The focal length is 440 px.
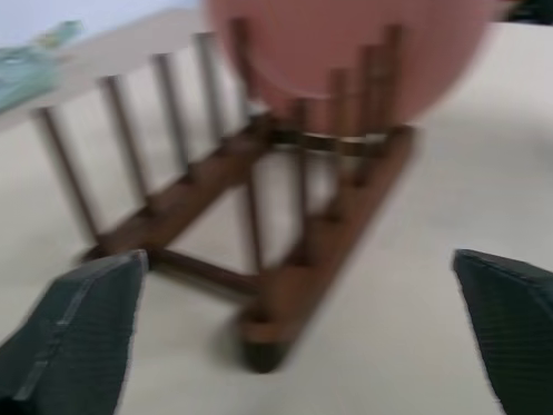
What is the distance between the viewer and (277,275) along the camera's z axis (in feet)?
0.66

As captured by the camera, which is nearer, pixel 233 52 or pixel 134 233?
pixel 134 233

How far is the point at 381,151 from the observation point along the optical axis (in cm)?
28.9

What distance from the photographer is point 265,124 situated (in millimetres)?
335

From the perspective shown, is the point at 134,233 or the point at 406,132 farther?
the point at 406,132

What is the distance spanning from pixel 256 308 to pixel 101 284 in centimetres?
11.2

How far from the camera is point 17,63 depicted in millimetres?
513

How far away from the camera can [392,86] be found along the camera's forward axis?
0.27 m

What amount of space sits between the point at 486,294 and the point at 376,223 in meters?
0.17

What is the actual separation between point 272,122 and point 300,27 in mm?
74

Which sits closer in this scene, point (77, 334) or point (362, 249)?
point (77, 334)

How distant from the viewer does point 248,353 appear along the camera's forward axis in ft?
0.58

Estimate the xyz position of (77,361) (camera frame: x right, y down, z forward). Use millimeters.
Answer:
(-31, 24, 65)

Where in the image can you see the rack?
(270, 247)

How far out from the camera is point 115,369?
0.08m

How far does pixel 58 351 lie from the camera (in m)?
0.06

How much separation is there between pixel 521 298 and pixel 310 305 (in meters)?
0.13

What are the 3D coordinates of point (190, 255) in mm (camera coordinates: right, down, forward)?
(-48, 27, 242)
